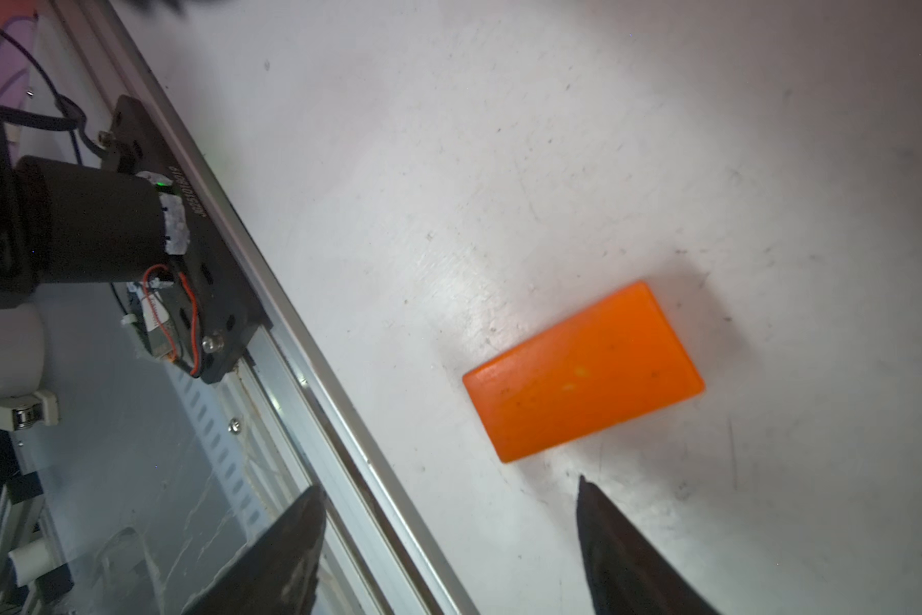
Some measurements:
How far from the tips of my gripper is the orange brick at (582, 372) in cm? 4.9 cm.
